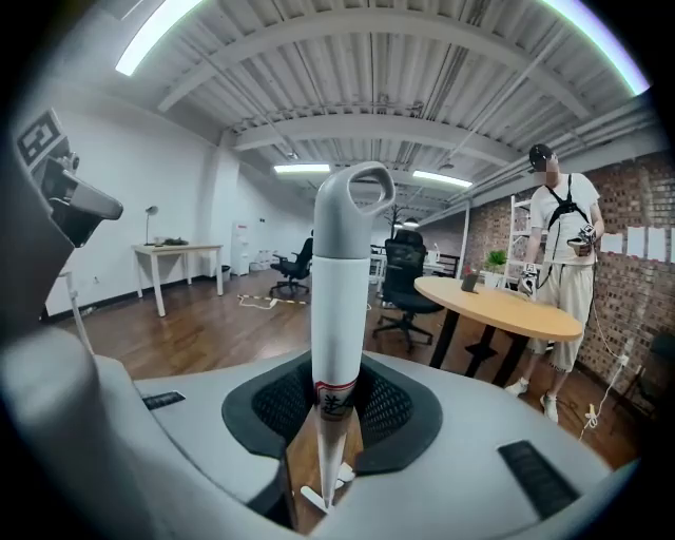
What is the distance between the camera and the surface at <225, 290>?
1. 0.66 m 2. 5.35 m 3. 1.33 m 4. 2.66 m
4.
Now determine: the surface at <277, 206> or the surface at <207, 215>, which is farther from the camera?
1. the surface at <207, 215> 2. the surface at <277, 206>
2.
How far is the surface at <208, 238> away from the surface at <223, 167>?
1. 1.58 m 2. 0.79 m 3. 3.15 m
1.
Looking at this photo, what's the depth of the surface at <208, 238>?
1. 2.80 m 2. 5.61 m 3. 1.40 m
1.
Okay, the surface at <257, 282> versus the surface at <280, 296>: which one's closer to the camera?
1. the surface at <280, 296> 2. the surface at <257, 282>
1.
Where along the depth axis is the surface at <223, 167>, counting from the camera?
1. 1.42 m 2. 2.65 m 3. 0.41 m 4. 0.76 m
2.
